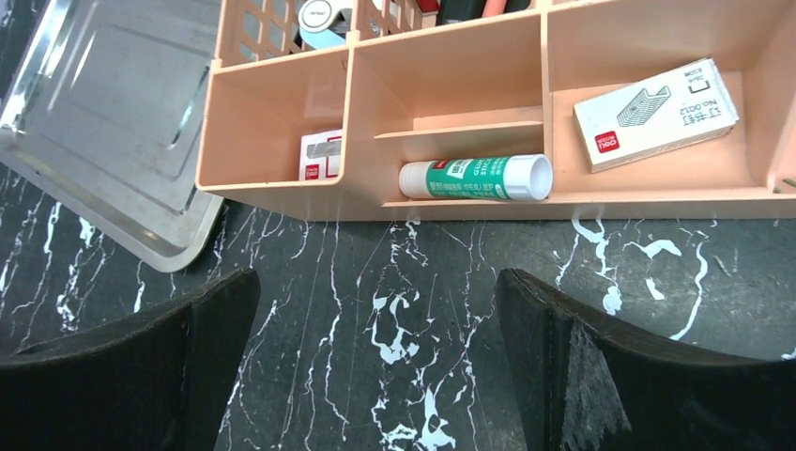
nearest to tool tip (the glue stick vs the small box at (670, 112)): the glue stick
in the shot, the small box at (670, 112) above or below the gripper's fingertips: above
